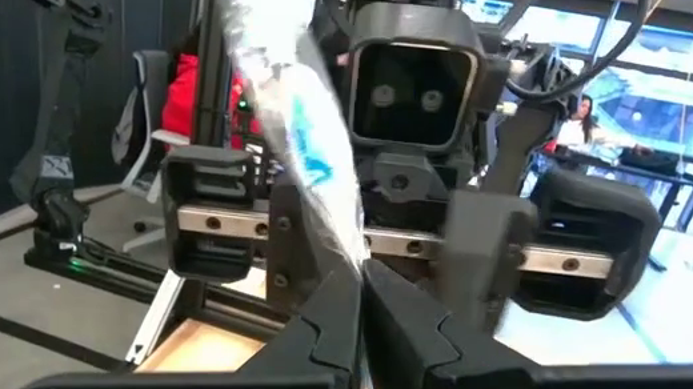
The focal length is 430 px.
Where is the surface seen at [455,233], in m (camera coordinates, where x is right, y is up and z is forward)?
(0.037, -0.013, 0.148)

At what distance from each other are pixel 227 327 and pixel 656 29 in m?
4.520

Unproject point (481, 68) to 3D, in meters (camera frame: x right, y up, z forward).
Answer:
(0.048, 0.044, 0.157)

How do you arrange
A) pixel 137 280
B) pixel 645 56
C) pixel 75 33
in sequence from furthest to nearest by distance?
pixel 645 56
pixel 137 280
pixel 75 33

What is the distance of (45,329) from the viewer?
1.617 meters

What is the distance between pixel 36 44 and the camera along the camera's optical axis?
227.4 cm

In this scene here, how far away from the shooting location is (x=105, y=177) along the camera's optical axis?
2950 millimetres

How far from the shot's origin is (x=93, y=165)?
282.4cm

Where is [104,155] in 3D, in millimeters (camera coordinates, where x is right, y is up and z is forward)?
(-1654, 269, 2885)

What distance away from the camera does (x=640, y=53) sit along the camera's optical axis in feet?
12.701

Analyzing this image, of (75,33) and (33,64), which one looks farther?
(33,64)

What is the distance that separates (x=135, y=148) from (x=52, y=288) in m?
0.739

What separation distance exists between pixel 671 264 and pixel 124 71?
448.9cm

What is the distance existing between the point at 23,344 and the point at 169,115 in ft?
3.570

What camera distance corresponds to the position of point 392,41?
0.151m

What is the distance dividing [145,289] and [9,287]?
5.536ft

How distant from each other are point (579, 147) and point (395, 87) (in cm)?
408.3

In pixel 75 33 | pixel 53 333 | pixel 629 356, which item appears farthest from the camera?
pixel 629 356

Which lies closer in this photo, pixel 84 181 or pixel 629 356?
pixel 629 356

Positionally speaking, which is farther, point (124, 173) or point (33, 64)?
point (33, 64)

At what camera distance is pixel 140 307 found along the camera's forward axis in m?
0.603

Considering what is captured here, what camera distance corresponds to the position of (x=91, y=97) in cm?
266.5

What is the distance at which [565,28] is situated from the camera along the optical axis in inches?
158.06
